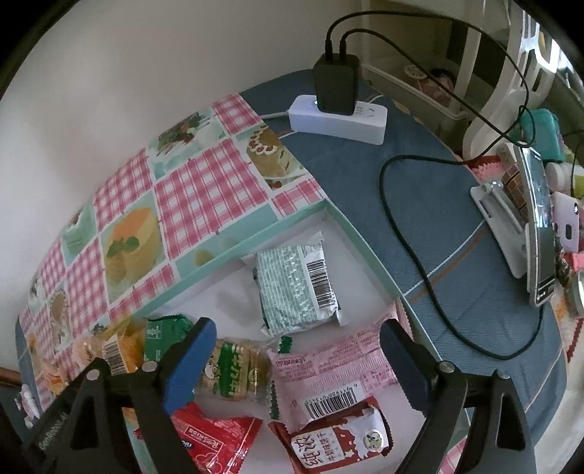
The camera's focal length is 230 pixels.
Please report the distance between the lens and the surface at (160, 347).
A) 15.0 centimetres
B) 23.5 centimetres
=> A)
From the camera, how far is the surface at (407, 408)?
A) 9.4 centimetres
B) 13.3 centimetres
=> B)
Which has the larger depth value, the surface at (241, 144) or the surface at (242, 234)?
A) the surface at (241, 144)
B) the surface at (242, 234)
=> A)
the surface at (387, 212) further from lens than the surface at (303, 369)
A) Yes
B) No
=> A)
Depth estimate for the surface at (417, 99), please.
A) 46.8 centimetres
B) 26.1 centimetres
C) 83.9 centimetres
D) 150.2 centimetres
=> B)
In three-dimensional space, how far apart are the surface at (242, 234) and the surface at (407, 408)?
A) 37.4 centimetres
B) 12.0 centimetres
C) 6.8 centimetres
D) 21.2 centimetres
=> D)
